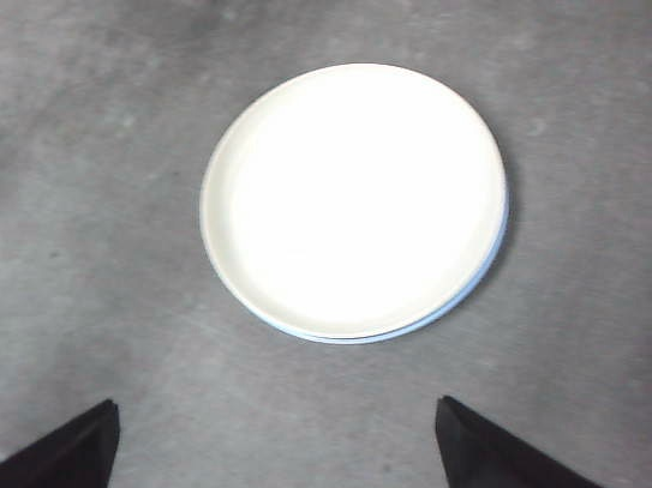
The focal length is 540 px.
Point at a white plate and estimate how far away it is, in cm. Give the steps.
Pixel: (351, 199)
Edges: (199, 203), (508, 203)
Apparent size = 508 - 199 = 309 px
Real size ~ 21.6 cm
Distance = focal length * real size / apparent size = 540 * 21.6 / 309 = 37.7 cm
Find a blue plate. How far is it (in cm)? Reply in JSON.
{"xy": [483, 270], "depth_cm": 34.1}
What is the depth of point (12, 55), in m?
0.553
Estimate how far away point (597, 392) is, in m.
0.318
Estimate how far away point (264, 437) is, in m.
0.356
